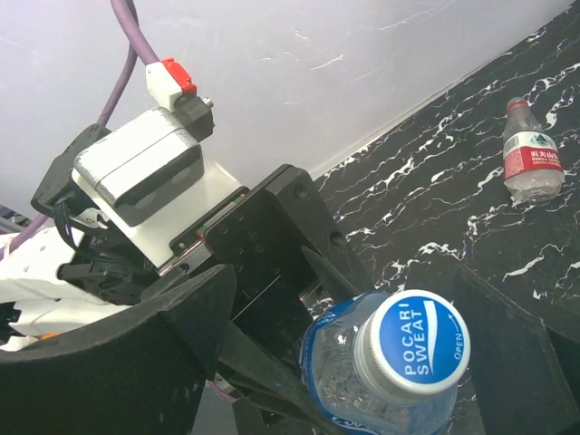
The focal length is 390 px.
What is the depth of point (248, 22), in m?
0.564
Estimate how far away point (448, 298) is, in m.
0.512
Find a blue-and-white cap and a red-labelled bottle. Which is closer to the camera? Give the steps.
Blue-and-white cap: at (412, 344), depth ≈ 10.8 cm
Red-labelled bottle: at (532, 160), depth ≈ 50.8 cm
Comparison: 10.8 < 50.8
Answer: blue-and-white cap
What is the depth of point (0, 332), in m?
0.401
